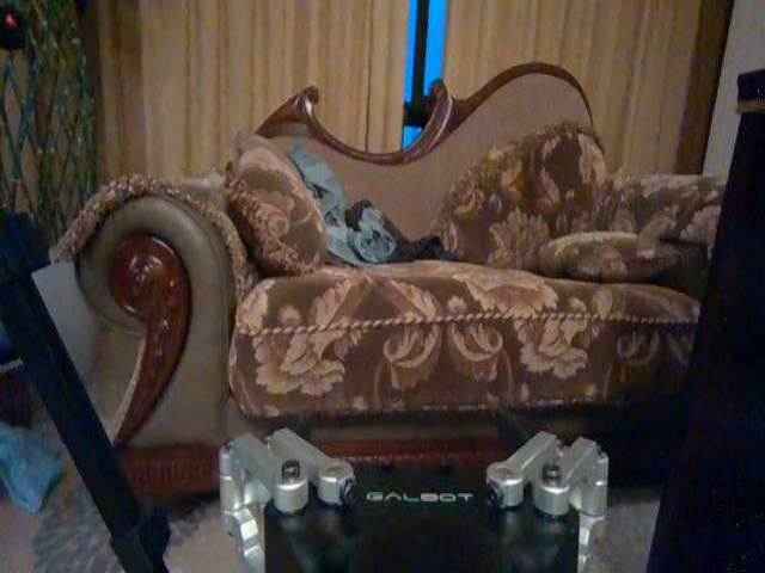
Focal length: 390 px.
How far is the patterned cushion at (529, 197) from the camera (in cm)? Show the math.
Real size ≈ 75.1 cm
Edge pixels: (447, 248), (601, 153)
Size in the image = √((601 - 447)² + (248 - 153)²) = 181 px
Distance from the camera = focal length × real size / size in the image = 390 × 75.1 / 181 = 161.8 cm
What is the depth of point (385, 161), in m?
1.74
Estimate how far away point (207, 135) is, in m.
2.09
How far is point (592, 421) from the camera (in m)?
1.06
